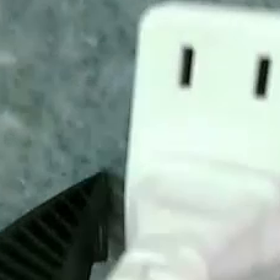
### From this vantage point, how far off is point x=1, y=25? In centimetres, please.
10.7 cm

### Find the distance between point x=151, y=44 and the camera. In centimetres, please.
9.8 cm

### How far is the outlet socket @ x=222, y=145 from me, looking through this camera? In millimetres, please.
99 mm

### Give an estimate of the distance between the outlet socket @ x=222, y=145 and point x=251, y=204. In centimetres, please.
1.1 cm

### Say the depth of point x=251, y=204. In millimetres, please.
97 mm

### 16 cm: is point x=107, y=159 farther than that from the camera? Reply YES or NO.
NO

